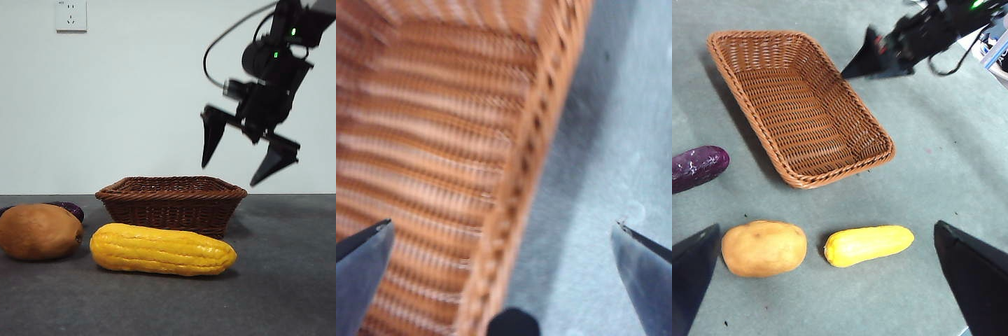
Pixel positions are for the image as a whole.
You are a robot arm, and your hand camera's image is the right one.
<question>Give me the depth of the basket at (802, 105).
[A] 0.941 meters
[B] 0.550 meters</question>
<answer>[B]</answer>
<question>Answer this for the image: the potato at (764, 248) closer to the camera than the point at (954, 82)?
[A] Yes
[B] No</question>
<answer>[A]</answer>
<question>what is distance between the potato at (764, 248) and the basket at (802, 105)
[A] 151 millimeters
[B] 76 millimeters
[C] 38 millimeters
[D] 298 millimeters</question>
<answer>[D]</answer>
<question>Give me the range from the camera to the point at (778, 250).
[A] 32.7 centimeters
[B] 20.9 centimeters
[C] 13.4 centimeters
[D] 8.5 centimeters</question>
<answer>[A]</answer>
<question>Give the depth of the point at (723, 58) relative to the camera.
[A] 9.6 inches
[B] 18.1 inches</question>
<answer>[B]</answer>
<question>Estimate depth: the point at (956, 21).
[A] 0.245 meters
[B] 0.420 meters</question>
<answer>[B]</answer>
